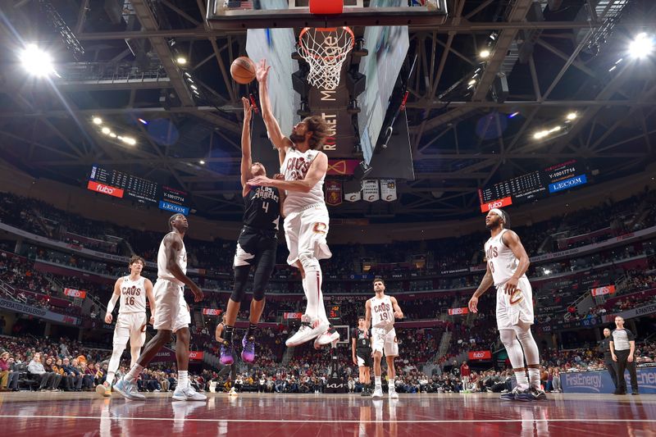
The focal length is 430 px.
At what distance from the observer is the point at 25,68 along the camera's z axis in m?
14.8

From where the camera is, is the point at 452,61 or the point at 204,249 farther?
the point at 204,249

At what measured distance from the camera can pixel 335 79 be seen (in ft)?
35.3

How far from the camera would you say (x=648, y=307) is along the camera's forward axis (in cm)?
2103

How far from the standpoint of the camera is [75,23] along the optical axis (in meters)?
15.1

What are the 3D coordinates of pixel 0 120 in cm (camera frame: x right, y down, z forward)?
(-1486, -447, 1972)

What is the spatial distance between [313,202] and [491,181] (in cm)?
2662

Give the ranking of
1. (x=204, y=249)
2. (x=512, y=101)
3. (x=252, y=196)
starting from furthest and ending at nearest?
(x=204, y=249) > (x=512, y=101) > (x=252, y=196)

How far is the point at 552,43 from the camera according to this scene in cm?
1709

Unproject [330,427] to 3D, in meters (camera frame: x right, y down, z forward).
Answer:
(0.02, 1.14, 2.36)

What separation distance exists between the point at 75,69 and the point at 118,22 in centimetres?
395

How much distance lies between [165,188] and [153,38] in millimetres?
12089

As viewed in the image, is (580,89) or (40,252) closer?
(580,89)

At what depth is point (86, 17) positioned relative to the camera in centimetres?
1453

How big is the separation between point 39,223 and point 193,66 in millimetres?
16801

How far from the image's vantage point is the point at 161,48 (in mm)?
13805

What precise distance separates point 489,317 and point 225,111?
889 inches

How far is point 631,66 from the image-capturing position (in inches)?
631

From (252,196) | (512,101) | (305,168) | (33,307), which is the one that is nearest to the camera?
(305,168)

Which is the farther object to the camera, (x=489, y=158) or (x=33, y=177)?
(x=33, y=177)

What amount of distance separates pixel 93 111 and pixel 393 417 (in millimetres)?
18806

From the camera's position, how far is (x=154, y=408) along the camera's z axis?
12.5 ft

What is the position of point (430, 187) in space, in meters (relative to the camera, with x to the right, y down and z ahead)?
(6.54, -2.00, 27.83)
